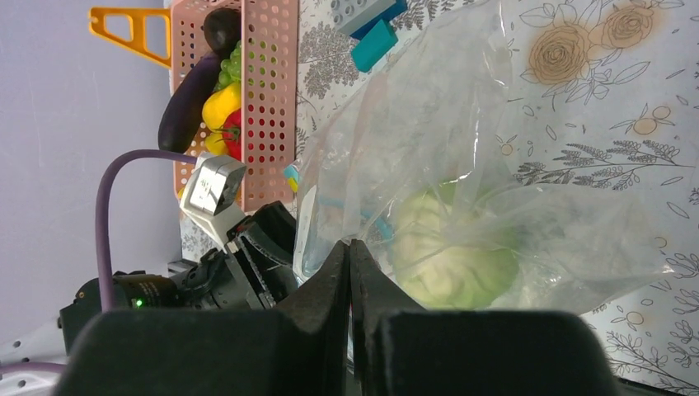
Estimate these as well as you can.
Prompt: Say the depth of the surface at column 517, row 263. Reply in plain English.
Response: Its depth is about 258 millimetres.

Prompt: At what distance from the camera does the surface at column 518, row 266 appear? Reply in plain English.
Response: That's 262 millimetres.

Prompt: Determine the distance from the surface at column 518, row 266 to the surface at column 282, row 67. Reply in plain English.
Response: 350 millimetres or so.

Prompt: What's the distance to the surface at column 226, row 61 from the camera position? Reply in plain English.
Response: That's 504 millimetres.

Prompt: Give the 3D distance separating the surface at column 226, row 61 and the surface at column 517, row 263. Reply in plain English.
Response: Approximately 459 millimetres.

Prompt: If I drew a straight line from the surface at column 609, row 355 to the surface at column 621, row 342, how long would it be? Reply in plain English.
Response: Somewhere around 13 millimetres.

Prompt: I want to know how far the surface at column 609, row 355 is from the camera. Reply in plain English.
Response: Estimated at 254 millimetres.

